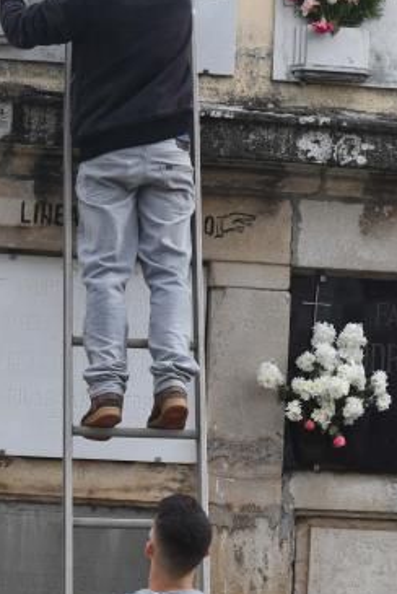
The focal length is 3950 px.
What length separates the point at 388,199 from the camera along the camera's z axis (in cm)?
1580

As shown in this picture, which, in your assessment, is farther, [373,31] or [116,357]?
[373,31]

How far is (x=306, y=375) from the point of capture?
617 inches

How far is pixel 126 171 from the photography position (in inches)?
540

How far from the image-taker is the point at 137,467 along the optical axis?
50.9 feet

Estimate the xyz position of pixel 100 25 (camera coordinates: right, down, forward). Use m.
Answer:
(-0.34, -0.94, 13.71)

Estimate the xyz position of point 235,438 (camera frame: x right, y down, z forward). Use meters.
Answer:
(0.14, 0.56, 15.54)

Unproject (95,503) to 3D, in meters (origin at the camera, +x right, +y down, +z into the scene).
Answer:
(-0.41, 0.81, 15.51)

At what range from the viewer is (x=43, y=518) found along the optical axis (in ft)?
50.8

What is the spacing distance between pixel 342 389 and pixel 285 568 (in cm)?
79

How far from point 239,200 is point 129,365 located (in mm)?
782

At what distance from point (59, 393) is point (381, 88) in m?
1.82

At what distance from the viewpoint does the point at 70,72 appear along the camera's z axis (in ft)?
46.8

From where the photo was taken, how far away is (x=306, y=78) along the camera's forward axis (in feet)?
51.5

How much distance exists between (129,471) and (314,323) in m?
0.96

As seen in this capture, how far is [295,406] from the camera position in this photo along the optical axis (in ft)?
50.5

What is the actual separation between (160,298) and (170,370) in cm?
42

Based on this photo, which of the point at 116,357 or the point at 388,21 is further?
the point at 388,21

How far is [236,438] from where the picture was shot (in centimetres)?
1554

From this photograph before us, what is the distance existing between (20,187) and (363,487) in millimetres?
1857
